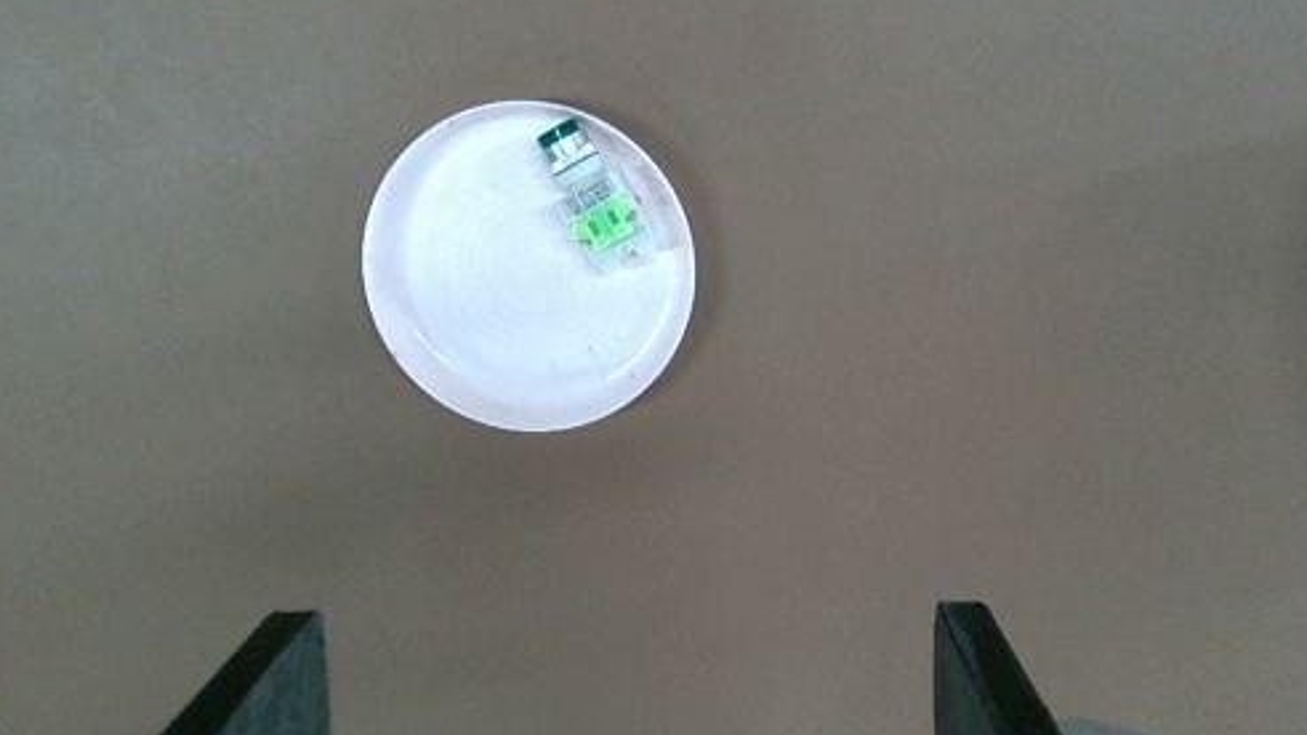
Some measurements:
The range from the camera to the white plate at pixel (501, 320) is 58cm.
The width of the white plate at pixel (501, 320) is 18cm.
